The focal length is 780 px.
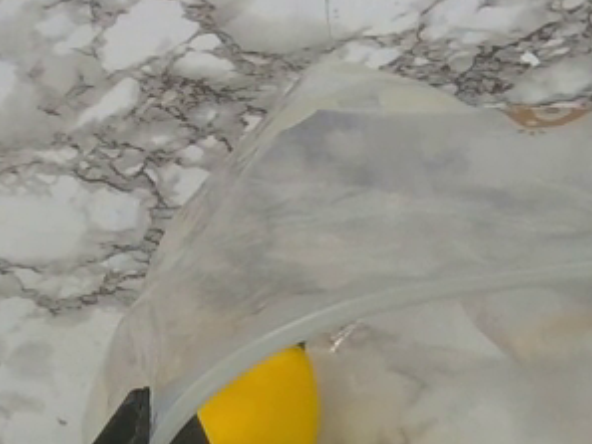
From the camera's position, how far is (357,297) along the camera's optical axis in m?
0.365

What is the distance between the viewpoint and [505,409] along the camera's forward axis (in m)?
0.343

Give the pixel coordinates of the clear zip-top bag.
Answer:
(511, 222)

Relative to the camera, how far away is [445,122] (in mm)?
384

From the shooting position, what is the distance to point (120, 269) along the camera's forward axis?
40.5cm

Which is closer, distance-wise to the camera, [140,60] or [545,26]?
[545,26]

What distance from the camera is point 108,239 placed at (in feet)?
1.350

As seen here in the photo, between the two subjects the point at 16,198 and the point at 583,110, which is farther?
the point at 16,198

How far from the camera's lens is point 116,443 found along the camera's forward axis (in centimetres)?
10.9

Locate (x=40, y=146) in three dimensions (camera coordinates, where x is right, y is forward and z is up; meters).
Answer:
(-0.146, 0.439, 0.044)

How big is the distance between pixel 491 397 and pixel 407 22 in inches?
7.36

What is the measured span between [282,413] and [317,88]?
6.79 inches

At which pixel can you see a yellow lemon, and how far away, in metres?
(266,415), 0.303 metres

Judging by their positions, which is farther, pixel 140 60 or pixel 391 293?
pixel 140 60

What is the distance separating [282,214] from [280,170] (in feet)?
0.076

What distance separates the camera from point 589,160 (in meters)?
0.363

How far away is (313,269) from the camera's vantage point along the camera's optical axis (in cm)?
37.2

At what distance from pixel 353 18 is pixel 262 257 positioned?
0.133m

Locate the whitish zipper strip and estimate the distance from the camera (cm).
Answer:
[489, 279], 35.6 cm

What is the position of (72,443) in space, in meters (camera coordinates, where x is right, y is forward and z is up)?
(-0.114, 0.382, -0.113)
